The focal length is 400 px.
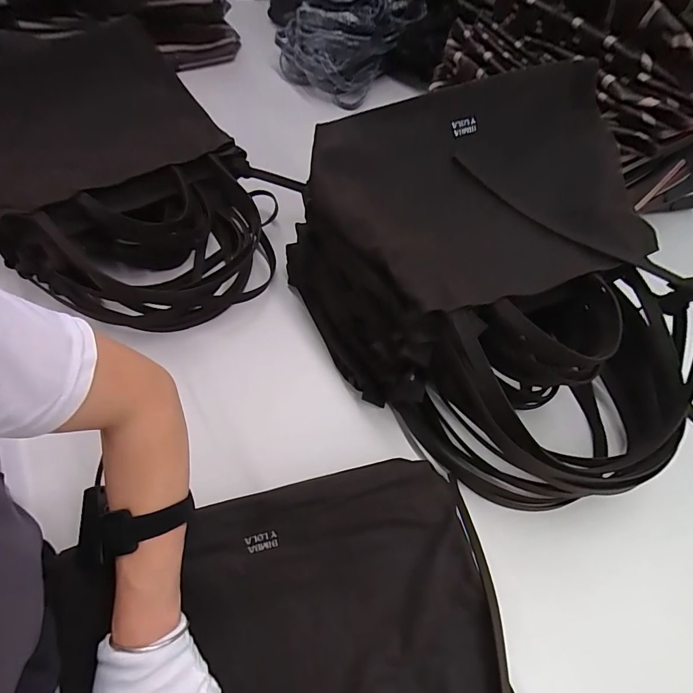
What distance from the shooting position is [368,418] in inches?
21.66

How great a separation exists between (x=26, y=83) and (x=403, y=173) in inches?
29.08

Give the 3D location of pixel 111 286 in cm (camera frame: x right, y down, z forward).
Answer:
(-31.4, -7.8, 52.4)

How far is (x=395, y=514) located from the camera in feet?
1.339

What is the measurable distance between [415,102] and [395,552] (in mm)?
539

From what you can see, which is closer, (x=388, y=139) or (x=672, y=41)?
(x=388, y=139)

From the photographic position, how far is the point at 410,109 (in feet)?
1.752

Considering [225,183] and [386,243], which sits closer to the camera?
[386,243]

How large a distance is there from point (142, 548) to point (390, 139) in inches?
21.29

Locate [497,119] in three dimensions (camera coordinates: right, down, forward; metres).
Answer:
(0.200, -0.299, 0.571)

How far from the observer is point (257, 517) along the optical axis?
386mm

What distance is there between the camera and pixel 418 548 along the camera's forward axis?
1.317ft

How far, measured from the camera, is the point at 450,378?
1.537 ft

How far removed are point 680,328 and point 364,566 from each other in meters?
0.490

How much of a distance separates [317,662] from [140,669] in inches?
6.31

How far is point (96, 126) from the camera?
69.3 cm

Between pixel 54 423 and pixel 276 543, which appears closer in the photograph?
pixel 54 423

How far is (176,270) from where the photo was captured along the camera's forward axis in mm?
648

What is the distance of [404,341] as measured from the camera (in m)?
0.461

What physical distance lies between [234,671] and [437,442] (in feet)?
1.081

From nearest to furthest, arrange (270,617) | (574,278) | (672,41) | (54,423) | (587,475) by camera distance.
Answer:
(54,423)
(270,617)
(587,475)
(574,278)
(672,41)

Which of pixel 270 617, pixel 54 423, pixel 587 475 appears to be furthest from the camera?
pixel 587 475

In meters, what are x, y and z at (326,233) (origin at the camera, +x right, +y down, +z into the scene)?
(-0.027, -0.141, 0.522)
